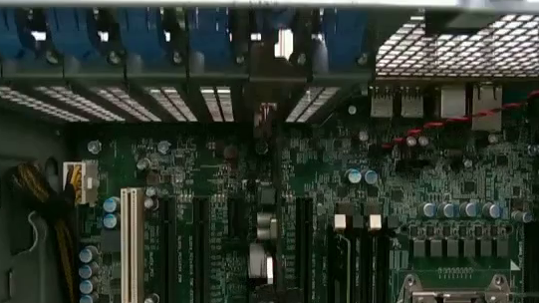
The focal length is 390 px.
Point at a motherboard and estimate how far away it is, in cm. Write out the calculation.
Location: (397, 219)
Endpoints: (79, 233), (537, 233)
Size in the image = 537 - 79 = 458 px
True size ≈ 28.0 cm
Depth = focal length · true size / size in the image = 390 · 28.0 / 458 = 23.8 cm
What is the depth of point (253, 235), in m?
0.237
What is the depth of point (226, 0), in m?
0.087
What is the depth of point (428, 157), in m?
0.241
